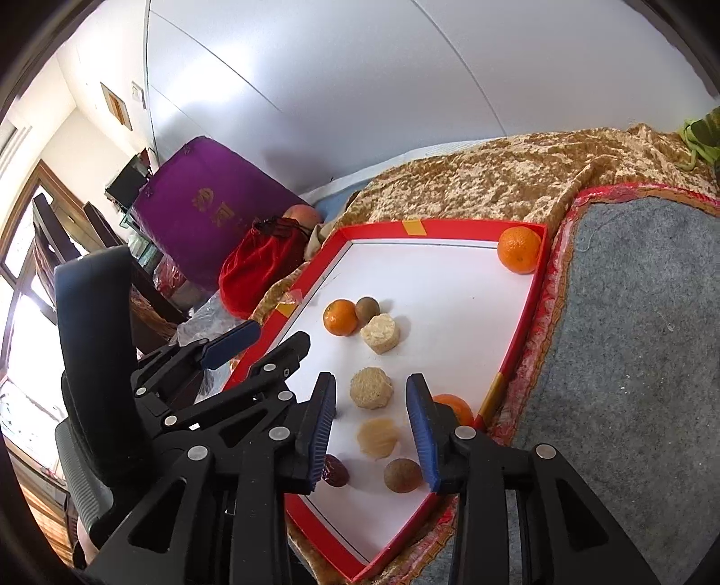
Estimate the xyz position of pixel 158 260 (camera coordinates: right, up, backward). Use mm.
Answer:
(-941, 216, -970)

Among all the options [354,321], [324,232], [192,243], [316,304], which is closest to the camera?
[354,321]

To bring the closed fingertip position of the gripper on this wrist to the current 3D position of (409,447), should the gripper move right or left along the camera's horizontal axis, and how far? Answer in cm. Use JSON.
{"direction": "right", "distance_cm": 2.5}

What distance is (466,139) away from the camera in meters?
0.329

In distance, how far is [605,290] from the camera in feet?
0.417

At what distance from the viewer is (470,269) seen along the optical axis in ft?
0.706

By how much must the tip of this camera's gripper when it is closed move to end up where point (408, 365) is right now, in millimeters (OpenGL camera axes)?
(29, -5, -70)

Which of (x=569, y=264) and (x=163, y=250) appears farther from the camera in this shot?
(x=163, y=250)

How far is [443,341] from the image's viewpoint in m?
0.194

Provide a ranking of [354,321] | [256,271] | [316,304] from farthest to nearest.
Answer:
[256,271], [316,304], [354,321]

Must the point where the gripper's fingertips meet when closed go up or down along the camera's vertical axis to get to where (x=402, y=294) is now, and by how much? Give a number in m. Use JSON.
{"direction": "up", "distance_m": 0.050}

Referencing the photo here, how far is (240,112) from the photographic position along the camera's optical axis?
1.641 feet

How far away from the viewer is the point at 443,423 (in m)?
0.086

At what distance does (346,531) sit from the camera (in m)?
0.143

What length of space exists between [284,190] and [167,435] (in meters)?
0.579

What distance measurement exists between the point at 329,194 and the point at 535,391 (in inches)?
21.07

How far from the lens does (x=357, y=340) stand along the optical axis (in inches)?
9.60

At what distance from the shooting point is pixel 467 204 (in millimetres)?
255

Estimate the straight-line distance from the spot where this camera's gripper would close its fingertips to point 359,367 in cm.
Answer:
9.6

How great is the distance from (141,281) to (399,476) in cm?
80.3

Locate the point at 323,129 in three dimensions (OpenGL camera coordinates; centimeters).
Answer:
(-8.7, 35.5, -46.1)

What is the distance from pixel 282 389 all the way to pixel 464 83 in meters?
0.383

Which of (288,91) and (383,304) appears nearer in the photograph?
(383,304)

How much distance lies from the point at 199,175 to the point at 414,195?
38.0 centimetres

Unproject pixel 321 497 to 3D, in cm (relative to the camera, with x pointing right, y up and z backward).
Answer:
(-3.4, -14.0, -16.9)

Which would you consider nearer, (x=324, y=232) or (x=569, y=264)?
(x=569, y=264)

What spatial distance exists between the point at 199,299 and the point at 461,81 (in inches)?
32.27
